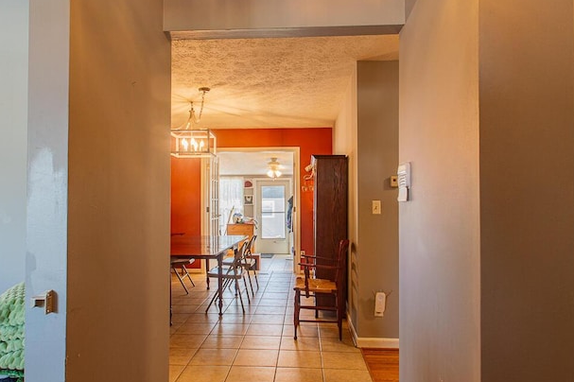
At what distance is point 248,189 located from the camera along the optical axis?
29.3 ft

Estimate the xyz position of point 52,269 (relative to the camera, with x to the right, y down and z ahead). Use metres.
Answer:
(-0.71, 0.24, 1.02)

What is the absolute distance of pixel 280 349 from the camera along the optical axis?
2765 mm

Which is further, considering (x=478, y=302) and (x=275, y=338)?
(x=275, y=338)

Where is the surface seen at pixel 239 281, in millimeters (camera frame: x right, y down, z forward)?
(-734, 1403, 5197)

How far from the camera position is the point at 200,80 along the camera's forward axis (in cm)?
332

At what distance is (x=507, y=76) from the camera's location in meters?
0.95

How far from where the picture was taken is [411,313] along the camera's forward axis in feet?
5.15

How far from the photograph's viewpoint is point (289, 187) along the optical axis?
29.1ft

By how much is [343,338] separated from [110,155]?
2548 mm

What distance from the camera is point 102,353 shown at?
1.20 metres

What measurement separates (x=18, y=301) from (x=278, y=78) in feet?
8.78

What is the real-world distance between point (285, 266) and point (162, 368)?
474 cm

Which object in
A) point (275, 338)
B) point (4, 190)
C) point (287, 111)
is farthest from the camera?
point (287, 111)

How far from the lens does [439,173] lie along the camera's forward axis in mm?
1227

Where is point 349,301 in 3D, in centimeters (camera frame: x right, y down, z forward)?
(62, 110, 334)

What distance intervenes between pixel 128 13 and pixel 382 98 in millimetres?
2136

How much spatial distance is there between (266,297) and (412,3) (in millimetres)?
3606

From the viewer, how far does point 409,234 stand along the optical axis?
5.18ft

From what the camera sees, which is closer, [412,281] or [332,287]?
[412,281]

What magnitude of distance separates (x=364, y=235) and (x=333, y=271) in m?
0.77

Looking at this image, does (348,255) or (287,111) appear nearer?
(348,255)

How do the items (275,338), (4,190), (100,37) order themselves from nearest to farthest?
(100,37) < (4,190) < (275,338)
